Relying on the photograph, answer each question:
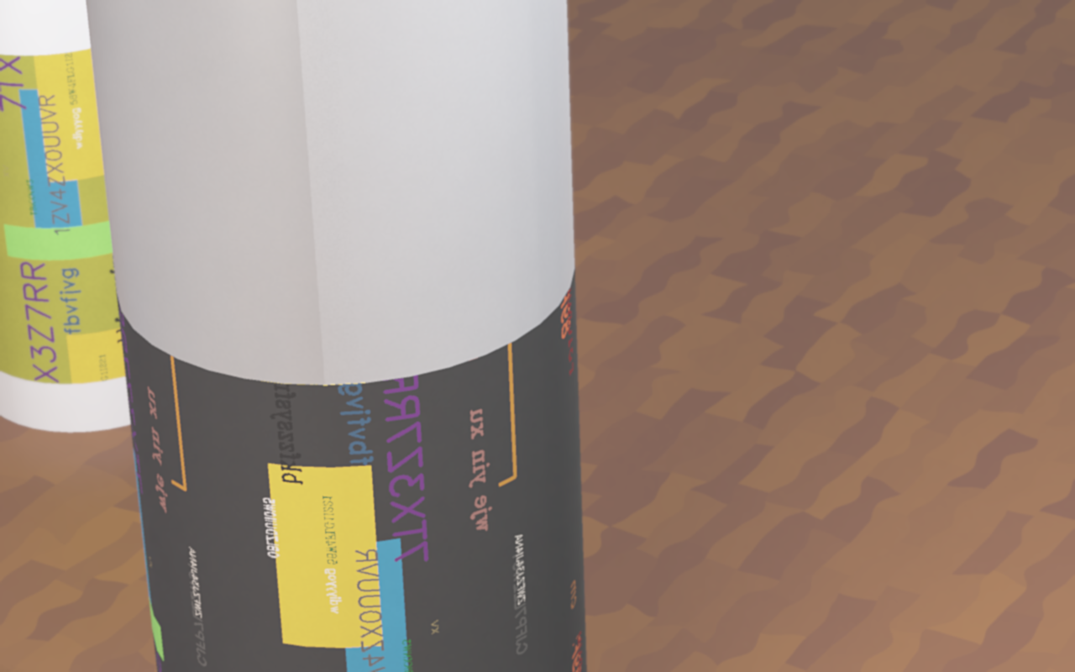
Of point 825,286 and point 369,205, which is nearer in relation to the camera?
point 369,205

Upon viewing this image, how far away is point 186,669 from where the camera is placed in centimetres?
63.5

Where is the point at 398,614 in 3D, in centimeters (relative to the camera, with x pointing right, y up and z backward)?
(-2.6, -5.2, -61.0)

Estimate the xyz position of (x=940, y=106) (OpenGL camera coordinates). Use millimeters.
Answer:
(130, 74, -1044)

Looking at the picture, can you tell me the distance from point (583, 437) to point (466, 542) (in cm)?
26.2

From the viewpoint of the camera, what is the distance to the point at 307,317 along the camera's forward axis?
579 millimetres

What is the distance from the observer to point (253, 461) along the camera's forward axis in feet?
1.957

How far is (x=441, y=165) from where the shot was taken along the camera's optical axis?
570 mm

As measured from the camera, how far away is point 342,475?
1.951 feet

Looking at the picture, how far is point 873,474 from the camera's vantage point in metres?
0.848

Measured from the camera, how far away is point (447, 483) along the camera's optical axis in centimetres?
60.1

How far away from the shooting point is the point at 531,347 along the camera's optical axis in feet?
1.976

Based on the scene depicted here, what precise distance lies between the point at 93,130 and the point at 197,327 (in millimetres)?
262

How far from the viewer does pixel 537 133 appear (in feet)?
1.921

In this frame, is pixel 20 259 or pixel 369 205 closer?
pixel 369 205

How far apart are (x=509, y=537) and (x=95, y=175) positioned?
26.7 centimetres

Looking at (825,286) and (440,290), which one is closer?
(440,290)

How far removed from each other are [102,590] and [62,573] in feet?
0.046

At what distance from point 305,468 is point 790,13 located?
21.72 inches

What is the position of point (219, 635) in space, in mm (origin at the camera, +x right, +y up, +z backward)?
(-61, -57, -622)

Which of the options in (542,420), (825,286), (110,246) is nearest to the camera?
(542,420)

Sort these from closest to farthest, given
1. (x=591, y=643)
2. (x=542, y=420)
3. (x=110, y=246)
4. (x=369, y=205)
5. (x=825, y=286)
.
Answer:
(x=369, y=205) → (x=542, y=420) → (x=591, y=643) → (x=110, y=246) → (x=825, y=286)

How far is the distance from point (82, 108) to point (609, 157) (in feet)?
0.757
